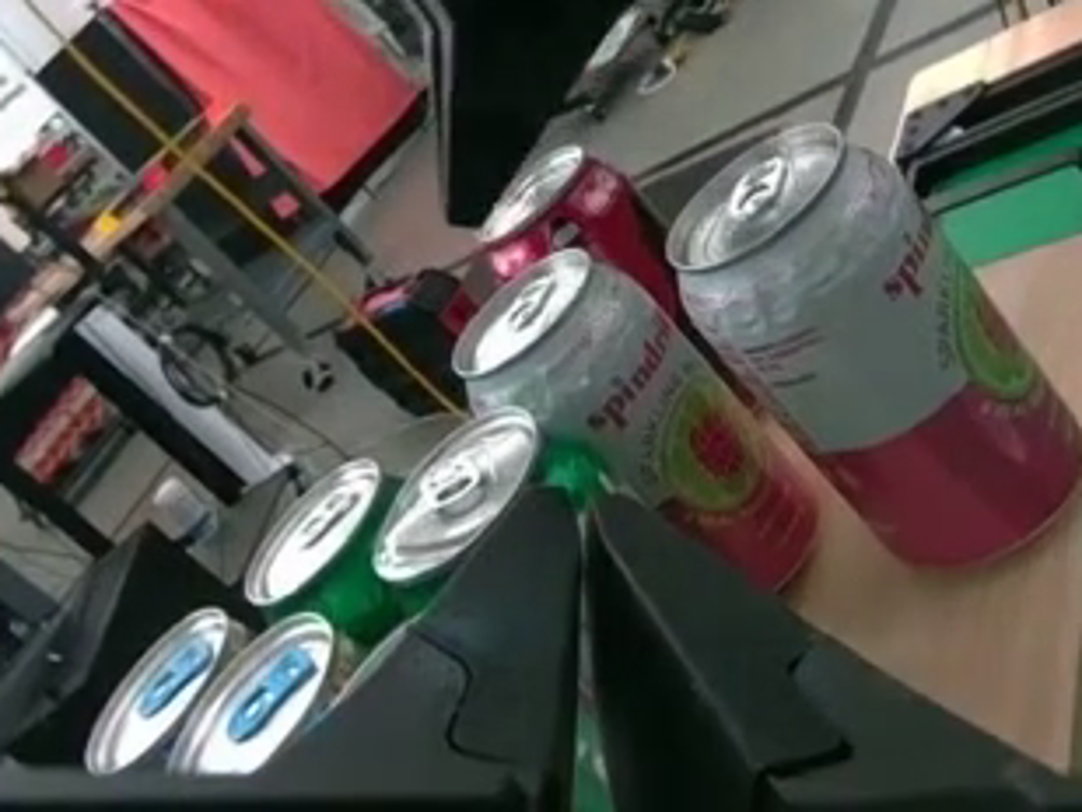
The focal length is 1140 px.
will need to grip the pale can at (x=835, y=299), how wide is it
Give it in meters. 0.061
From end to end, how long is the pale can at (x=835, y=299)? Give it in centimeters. 12.9
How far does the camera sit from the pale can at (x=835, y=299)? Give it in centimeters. 27.3
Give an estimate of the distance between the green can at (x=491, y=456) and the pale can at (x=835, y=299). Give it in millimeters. 92
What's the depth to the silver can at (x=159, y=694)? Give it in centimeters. 29.4
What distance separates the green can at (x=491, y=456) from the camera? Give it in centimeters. 28.4
